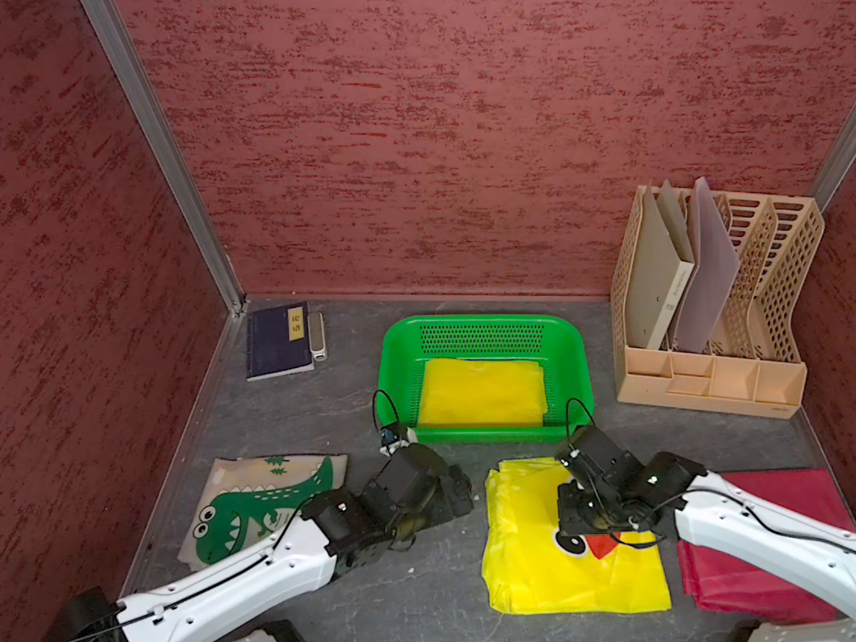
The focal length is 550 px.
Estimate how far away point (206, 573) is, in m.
0.482
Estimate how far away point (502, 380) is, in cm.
107.7
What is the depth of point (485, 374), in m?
1.085
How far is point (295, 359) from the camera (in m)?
1.109
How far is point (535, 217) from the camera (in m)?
1.102
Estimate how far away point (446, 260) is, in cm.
118.8
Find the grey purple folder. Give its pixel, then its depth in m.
(718, 255), 0.951 m
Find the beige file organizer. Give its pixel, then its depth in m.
(708, 290), 1.015 m
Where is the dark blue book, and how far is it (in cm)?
(277, 343), 113.5 cm
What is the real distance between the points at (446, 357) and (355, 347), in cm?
20.0
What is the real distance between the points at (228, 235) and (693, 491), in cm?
101.2
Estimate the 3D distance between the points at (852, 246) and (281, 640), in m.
1.097
